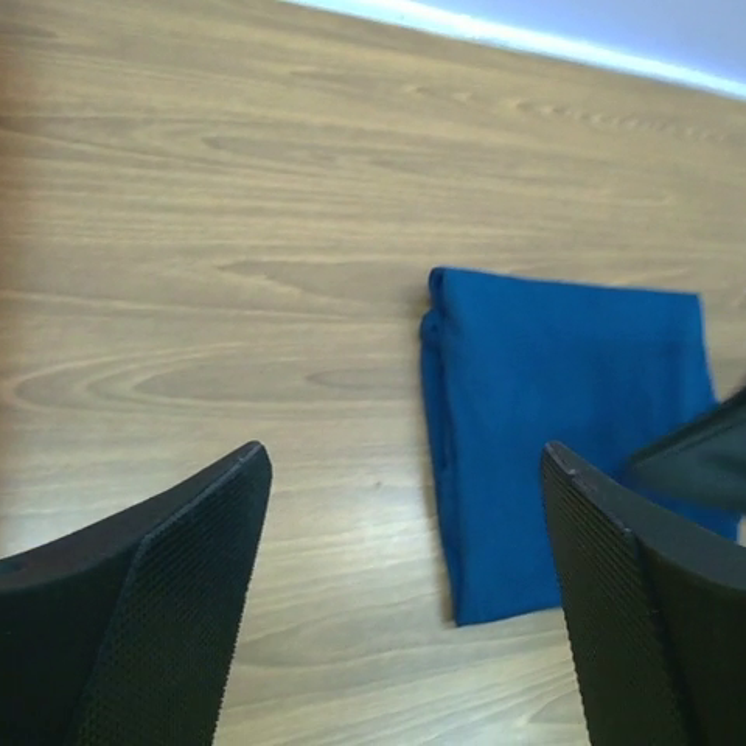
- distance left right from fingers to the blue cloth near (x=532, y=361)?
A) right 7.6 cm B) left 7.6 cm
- A
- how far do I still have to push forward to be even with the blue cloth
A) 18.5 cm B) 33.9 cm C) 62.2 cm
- A
